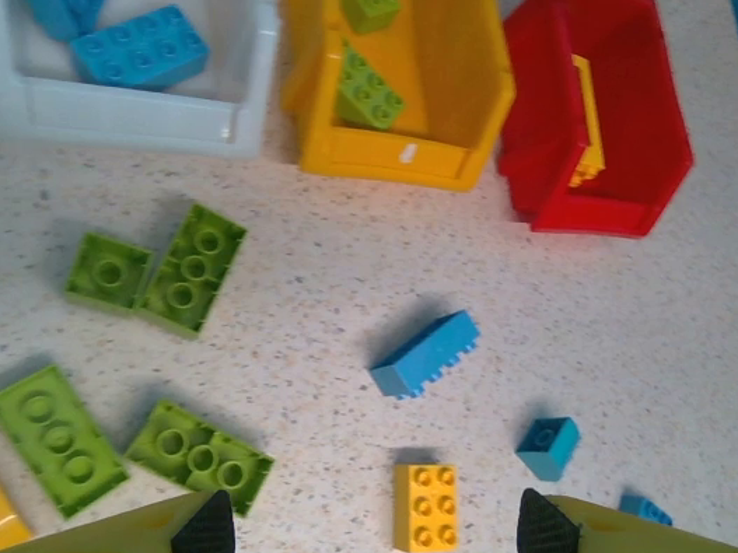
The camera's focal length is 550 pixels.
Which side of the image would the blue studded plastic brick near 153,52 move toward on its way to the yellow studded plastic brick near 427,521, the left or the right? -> right
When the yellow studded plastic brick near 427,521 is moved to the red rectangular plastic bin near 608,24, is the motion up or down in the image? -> up
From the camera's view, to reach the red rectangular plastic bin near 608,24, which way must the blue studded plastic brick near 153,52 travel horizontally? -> right
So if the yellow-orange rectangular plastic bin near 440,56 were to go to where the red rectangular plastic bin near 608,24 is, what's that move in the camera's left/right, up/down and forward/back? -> right: 140 millimetres; up: 54 millimetres; forward: 56 millimetres
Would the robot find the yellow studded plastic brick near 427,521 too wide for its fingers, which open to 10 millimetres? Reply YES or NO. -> YES
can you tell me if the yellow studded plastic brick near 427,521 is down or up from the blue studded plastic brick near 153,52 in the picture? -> down
